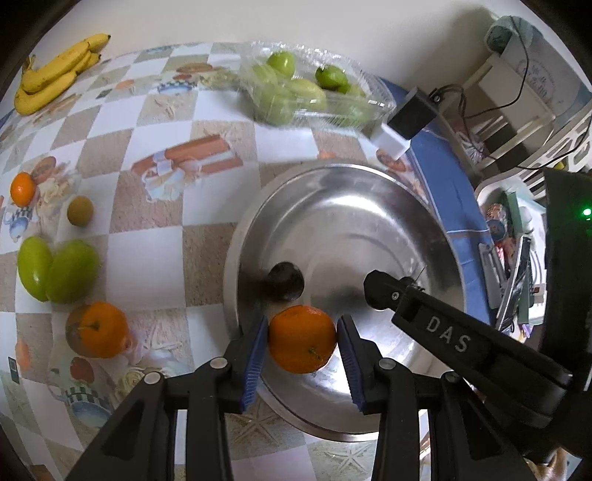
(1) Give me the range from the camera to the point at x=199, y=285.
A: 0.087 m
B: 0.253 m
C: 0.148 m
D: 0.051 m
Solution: C
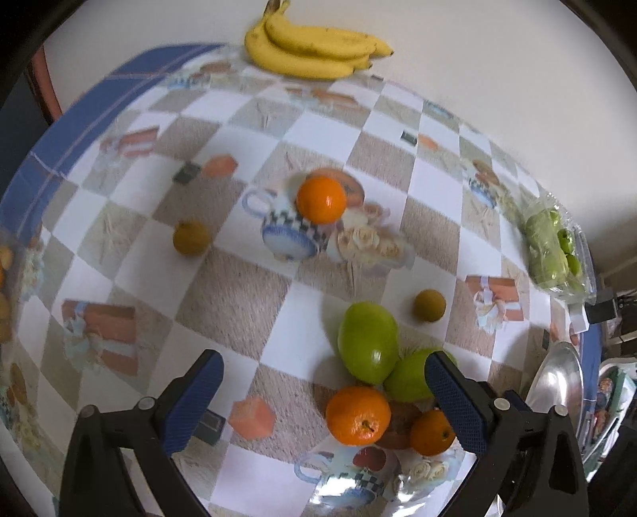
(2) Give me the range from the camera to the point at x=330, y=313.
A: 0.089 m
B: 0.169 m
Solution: B
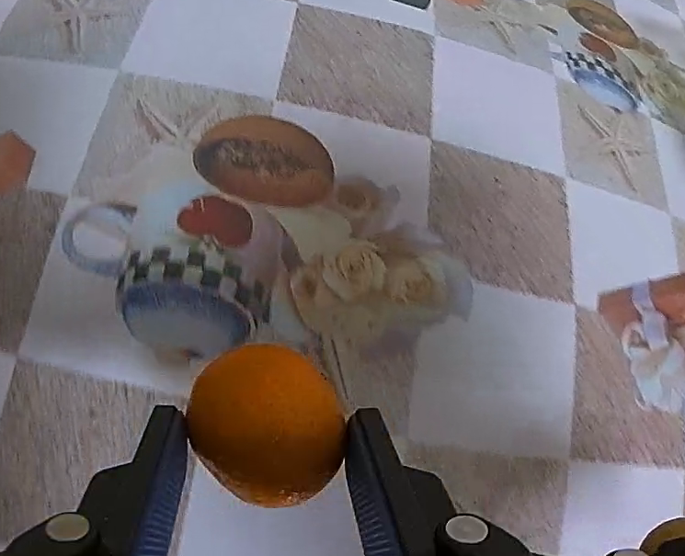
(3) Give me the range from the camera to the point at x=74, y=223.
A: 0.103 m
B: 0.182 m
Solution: B
